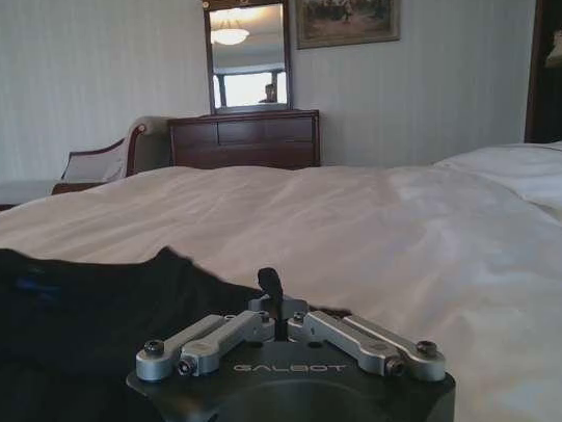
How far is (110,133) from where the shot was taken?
11.965 feet

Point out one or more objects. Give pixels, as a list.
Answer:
- black shirt (44,324)

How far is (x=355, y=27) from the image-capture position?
10.595ft

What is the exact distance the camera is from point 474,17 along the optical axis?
3126 mm

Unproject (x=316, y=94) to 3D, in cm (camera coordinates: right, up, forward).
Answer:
(28.7, 95.9, 337.4)

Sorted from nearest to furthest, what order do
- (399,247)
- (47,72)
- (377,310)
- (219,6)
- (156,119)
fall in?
(377,310), (399,247), (156,119), (219,6), (47,72)

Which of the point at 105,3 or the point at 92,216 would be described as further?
the point at 105,3

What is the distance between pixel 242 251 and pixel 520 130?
3.381 metres

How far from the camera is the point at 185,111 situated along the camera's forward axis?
11.562ft

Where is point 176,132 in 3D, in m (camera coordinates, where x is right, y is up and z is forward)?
(-0.807, 0.602, 3.092)

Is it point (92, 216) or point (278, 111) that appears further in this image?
point (278, 111)

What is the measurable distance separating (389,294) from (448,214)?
313 mm

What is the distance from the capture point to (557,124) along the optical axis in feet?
9.970

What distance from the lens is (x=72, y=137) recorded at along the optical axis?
3.697 meters

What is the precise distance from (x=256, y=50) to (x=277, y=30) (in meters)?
0.230

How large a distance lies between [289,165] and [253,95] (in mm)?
798

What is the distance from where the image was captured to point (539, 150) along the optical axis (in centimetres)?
95.9

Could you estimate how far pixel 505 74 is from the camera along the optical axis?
318.1 centimetres
